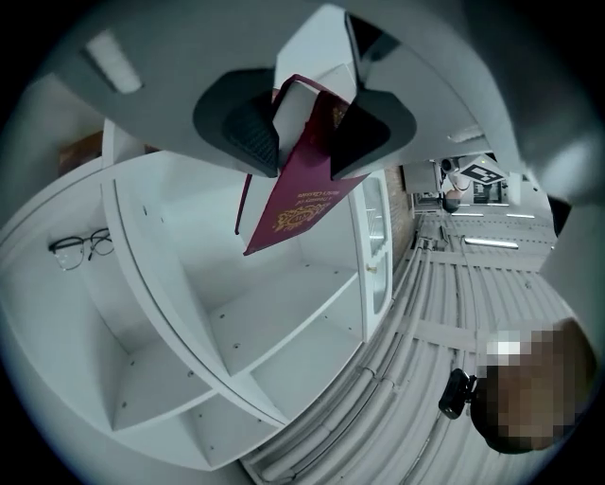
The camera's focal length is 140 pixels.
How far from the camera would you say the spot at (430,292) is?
68.8 in
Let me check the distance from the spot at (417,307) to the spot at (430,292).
41.1 in
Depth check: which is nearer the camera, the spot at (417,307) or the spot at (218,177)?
The spot at (218,177)
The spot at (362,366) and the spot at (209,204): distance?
53.1 in
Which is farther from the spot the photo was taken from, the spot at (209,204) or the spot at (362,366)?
The spot at (362,366)
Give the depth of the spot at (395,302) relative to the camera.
56.0 in
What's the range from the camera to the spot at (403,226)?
86.6 in
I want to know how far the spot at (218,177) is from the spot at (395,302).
75.1 in
